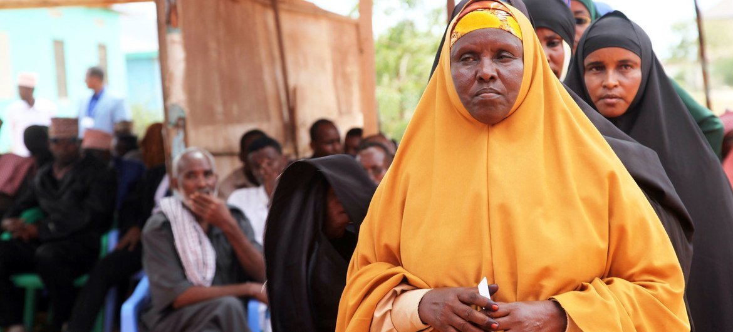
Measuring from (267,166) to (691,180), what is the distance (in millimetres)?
3864

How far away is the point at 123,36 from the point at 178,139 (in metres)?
17.4

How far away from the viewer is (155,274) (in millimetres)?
4688

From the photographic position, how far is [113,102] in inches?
371

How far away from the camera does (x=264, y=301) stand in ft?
16.2

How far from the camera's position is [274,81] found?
27.7ft

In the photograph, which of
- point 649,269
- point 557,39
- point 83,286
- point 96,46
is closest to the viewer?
point 649,269

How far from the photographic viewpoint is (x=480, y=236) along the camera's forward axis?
224 cm

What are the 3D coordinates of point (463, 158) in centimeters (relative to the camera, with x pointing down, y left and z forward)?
(-2, -28, 235)

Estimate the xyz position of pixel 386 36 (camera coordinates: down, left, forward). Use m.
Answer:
(-2.48, -0.39, 15.36)

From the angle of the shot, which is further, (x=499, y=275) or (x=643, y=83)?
(x=643, y=83)

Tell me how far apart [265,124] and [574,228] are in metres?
6.17

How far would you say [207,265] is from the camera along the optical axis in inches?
191

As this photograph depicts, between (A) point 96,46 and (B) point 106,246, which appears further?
(A) point 96,46

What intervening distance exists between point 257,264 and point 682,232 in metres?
3.03

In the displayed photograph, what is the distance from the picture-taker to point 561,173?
2.24 meters

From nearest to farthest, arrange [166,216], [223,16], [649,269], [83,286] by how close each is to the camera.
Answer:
[649,269] < [166,216] < [83,286] < [223,16]

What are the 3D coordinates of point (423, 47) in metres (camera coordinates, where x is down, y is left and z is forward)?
(-2.20, -1.06, 14.85)

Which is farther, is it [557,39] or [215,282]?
[215,282]

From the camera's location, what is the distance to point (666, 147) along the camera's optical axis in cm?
287

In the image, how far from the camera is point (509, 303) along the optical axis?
7.02 ft

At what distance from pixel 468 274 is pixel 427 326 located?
0.19 meters

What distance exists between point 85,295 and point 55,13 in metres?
13.2
